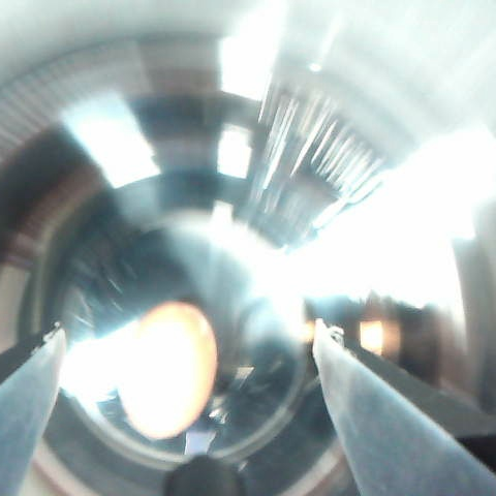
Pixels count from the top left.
**which way to nudge the arm for the egg at pixel <168, 366>, left or right
Answer in a sentence.**
Horizontally, the egg at pixel <168, 366> is offset from the gripper to the left.

**Am I supposed to move up or down in my camera frame to point at the egg at pixel <168, 366>? Answer in a sentence.**
To be aimed dead at the egg at pixel <168, 366>, I should move in my camera view down.

**How much farther forward along the gripper's pointing direction is the egg at pixel <168, 366> than the fingertips in millimetres? Answer in a sentence.**
Moving straight along its axis, the tool tip reaches the level of the egg at pixel <168, 366> after 100 mm.

